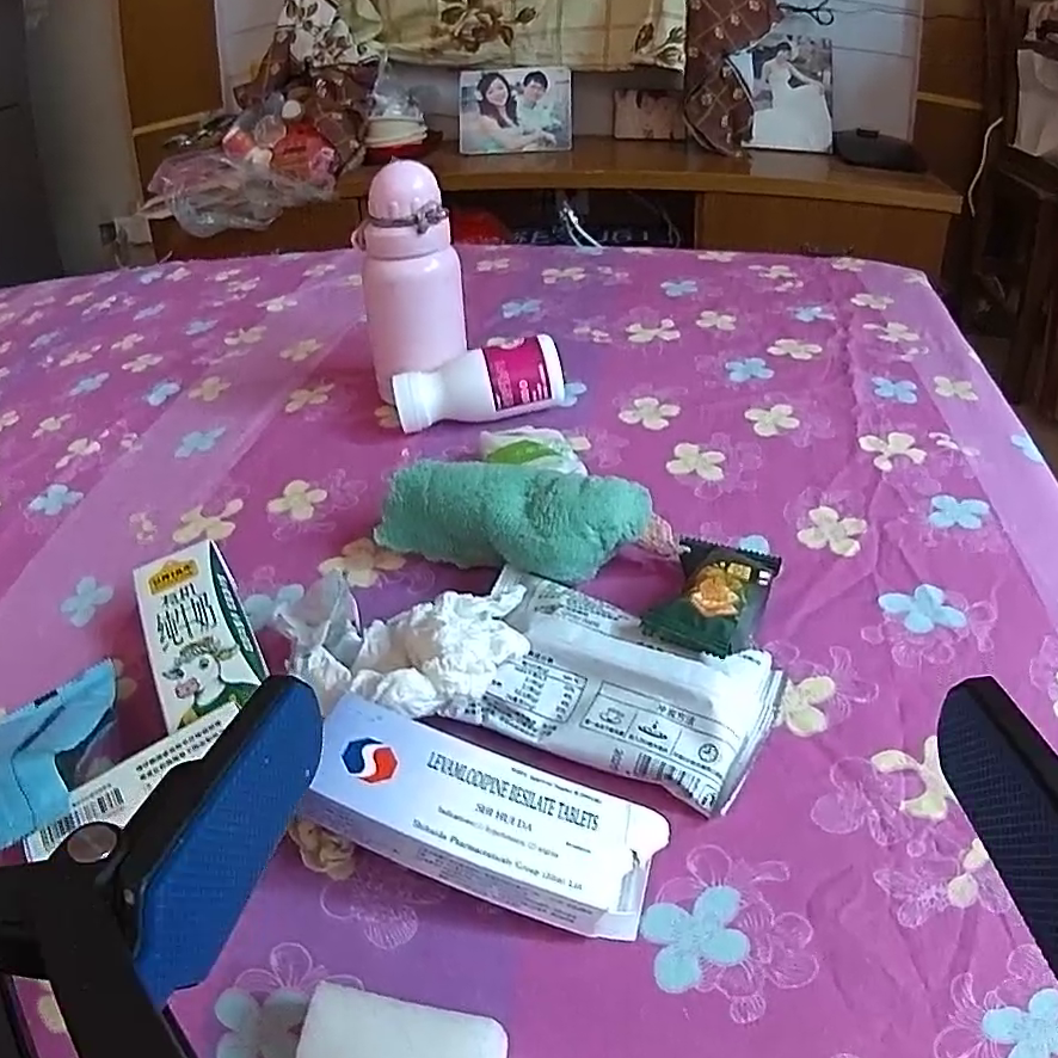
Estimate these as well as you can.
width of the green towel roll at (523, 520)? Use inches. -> 2.0
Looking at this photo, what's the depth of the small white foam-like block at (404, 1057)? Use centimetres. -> 15.3
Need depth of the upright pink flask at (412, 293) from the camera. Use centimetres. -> 45.6
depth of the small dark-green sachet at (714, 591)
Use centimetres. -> 30.5
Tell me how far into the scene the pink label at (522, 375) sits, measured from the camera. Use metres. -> 0.465
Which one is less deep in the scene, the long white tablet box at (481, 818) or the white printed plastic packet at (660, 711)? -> long white tablet box
